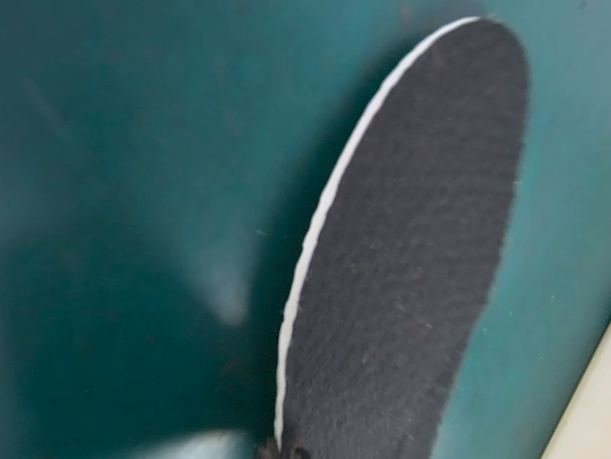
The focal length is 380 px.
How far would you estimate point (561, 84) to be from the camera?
13.2cm

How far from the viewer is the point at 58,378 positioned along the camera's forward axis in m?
0.075

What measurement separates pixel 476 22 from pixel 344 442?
0.371 feet

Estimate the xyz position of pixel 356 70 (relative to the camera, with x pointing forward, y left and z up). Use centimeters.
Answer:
(9.5, -1.2, 3.5)

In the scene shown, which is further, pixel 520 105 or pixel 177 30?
pixel 520 105

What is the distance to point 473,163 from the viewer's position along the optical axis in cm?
11.4

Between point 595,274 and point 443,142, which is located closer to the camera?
point 443,142

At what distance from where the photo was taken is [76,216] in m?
0.071

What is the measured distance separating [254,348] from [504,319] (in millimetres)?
102

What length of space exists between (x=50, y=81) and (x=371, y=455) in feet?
0.404

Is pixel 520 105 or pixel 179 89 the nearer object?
pixel 179 89

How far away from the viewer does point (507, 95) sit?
0.383ft

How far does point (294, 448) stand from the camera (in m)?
0.087

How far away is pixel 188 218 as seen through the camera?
82mm

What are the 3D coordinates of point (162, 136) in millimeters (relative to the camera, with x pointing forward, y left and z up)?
(76, 29, 17)

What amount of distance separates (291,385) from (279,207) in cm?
4.2

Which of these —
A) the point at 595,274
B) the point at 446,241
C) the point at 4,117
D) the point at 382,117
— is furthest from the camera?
the point at 595,274

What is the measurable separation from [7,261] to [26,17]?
1.57 inches

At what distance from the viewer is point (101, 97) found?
0.229ft

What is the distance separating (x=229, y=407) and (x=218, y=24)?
0.275ft

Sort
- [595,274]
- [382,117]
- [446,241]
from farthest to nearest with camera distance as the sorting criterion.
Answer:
[595,274], [446,241], [382,117]

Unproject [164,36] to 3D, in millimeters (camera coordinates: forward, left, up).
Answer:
(73, 27, 34)

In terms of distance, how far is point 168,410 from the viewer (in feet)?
0.288
